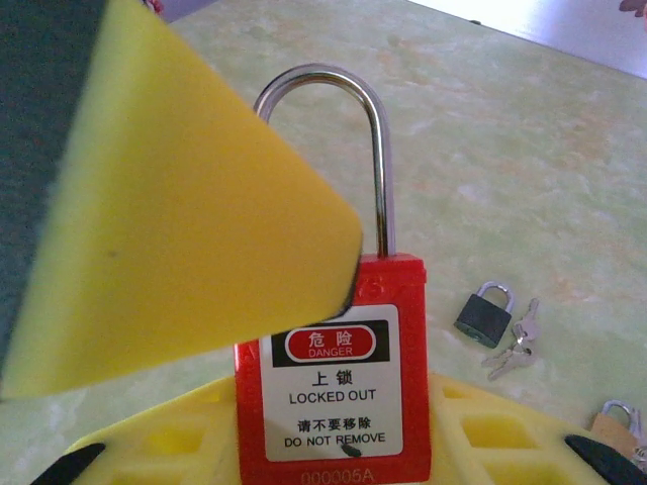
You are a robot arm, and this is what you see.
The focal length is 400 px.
To help someone find the dark padlock located at (483, 316), should I tell them to look left of the red padlock located at (333, 404) in the image?
no

Which edge should a side-to-side scan start from, right or left, if the dark padlock located at (483, 316) is meant to come ahead of the red padlock located at (333, 404)?
right

A list sorted from nearest to farthest from the camera puts the dark padlock located at (483, 316) before the red padlock located at (333, 404). Is that order wrong or correct?
wrong

